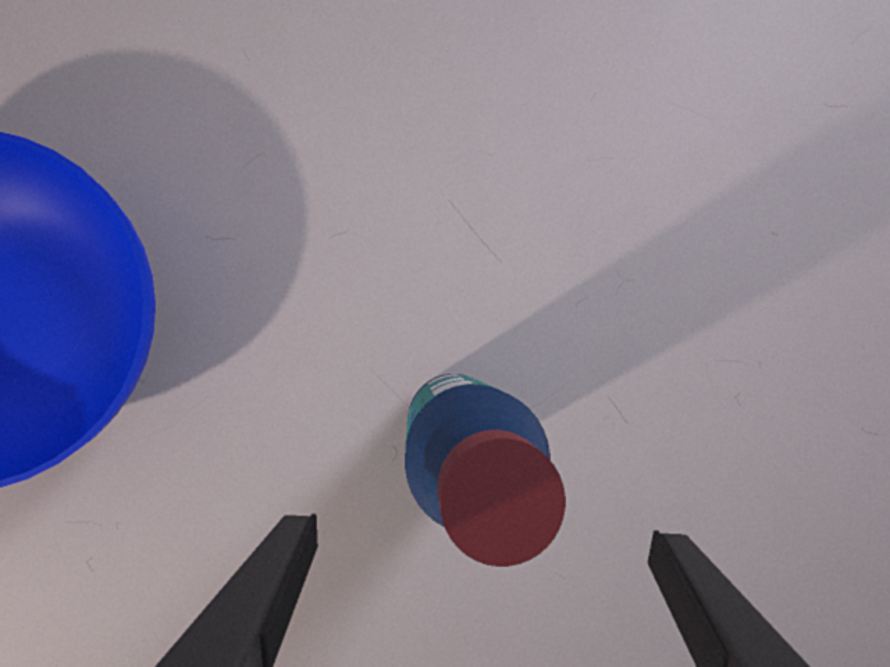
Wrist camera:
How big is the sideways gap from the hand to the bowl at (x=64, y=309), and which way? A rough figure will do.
20 centimetres to the left
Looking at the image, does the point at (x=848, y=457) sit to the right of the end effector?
yes
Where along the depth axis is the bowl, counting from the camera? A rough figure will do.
approx. 26 centimetres
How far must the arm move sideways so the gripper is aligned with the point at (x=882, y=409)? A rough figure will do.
23 centimetres to the right
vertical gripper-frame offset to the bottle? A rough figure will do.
2 centimetres up
